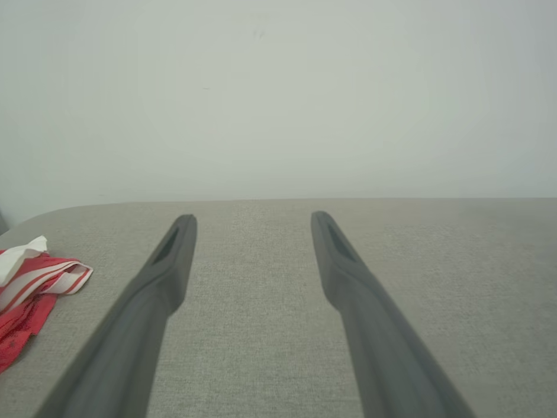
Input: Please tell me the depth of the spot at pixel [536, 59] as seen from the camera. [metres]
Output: 0.555
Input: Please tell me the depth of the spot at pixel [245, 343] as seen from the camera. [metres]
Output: 0.235
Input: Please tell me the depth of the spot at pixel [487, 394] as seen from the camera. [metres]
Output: 0.203
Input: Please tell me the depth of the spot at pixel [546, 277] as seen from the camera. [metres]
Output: 0.301
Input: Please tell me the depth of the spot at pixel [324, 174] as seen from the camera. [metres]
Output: 0.655
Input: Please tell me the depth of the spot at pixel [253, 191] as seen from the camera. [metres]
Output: 0.670
